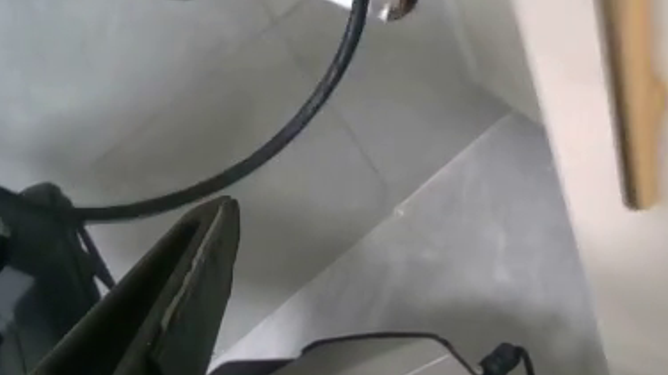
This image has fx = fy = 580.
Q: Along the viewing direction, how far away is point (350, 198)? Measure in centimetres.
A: 92.4 centimetres
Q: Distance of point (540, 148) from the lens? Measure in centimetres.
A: 88.1 centimetres
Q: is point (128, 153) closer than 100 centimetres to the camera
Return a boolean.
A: true
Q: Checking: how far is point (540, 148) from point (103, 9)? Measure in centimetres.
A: 61.4 centimetres
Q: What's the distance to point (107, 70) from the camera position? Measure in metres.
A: 0.681 metres
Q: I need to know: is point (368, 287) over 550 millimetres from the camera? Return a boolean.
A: true
